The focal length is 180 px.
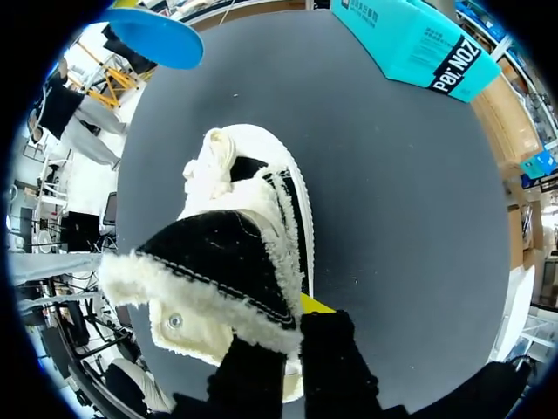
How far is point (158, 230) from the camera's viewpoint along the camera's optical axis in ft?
0.608

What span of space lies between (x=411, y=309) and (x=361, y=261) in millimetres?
95

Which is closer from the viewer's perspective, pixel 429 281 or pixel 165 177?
pixel 429 281

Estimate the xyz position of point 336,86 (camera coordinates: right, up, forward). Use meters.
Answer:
(0.062, 0.180, 0.189)

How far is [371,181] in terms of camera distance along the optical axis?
176mm

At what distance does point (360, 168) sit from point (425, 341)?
0.241 meters

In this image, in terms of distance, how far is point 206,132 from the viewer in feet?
0.629

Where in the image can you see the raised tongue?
(221,253)

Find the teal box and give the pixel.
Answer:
(409,39)

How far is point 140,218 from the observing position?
0.189 meters

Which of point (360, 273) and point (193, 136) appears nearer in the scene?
point (360, 273)

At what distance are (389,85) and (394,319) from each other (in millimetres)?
316

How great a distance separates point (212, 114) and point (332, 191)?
0.182 meters

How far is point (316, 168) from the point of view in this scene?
0.180 meters

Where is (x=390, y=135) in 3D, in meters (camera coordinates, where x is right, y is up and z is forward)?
(0.120, 0.104, 0.180)

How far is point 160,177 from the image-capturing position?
0.627 feet

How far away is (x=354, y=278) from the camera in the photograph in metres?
0.169

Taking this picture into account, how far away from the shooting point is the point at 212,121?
0.193m
